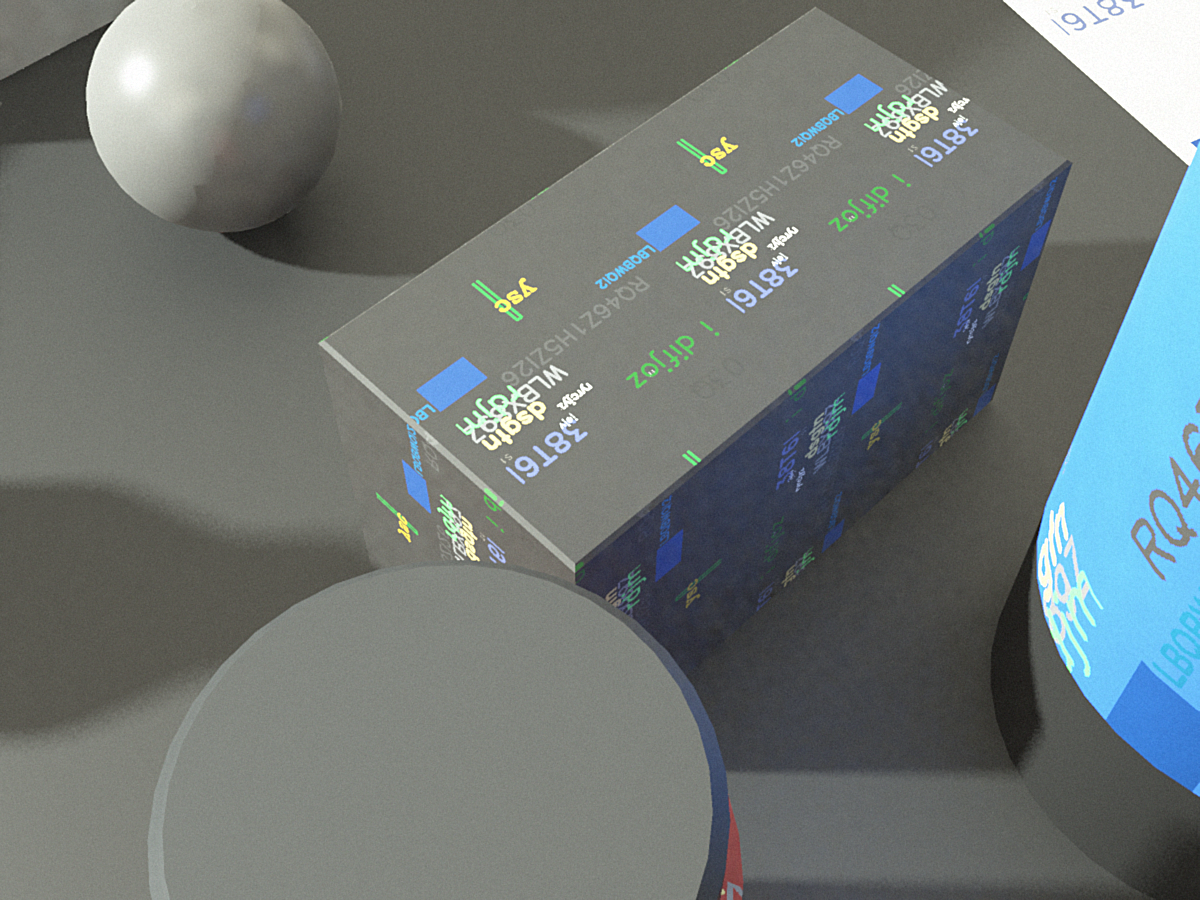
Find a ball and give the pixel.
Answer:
(214, 110)

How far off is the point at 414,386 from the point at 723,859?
0.111 meters

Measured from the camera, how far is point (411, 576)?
0.579 ft

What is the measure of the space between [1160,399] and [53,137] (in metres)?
0.289

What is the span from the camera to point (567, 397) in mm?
244

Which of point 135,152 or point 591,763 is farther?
point 135,152

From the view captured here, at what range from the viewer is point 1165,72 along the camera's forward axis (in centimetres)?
133.3

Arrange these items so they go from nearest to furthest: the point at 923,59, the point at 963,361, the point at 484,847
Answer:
the point at 484,847, the point at 963,361, the point at 923,59

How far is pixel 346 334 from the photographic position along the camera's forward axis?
0.252 metres

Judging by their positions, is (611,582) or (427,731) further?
(611,582)

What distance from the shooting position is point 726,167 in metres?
0.275

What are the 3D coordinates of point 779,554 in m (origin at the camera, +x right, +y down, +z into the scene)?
(0.034, 0.020, 0.291)

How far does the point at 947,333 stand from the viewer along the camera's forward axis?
0.284m

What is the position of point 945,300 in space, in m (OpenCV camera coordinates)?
(0.062, -0.027, 0.272)

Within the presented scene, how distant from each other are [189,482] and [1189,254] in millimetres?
210

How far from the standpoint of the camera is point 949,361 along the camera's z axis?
0.295 m

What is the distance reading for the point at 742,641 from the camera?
0.300 metres

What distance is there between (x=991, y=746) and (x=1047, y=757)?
0.060 ft
